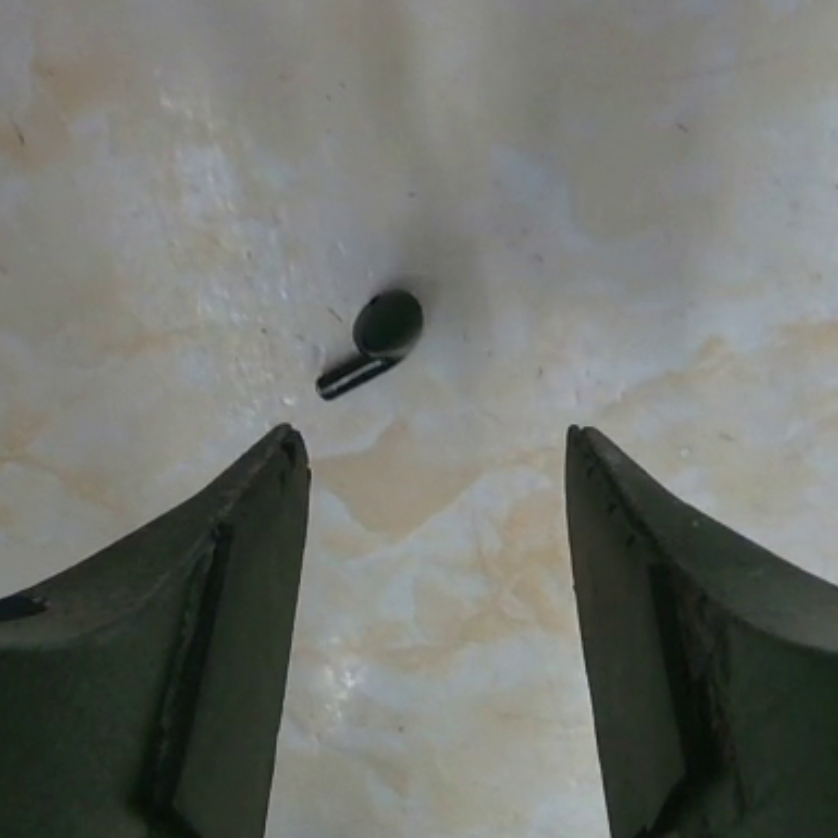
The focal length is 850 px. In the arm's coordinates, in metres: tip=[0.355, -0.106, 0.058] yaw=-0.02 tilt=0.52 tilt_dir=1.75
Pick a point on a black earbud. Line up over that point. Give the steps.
Black earbud: at (390, 318)
Spot straight below the gripper: (462, 361)
Gap right in the image ≈ -0.013 m
Gap up in the image ≈ 0.014 m
Image right, in the arm's axes = (cos(yaw), sin(yaw)) = (cos(-0.02), sin(-0.02)) = (1.000, -0.020)
Image up, in the arm's axes = (-sin(yaw), cos(yaw)) = (0.020, 1.000)
Move = gap right × image right + gap up × image up = -0.013 × (1.000, -0.020) + 0.014 × (0.020, 1.000) = (-0.013, 0.014) m
Target = tip + move = (0.355, -0.106) + (-0.013, 0.014) = (0.342, -0.092) m
Distance to move = √((-0.013)² + 0.014²) = 0.019 m
Lined up to begin with (within 0.02 m)? 0.019 < 0.02, so yes
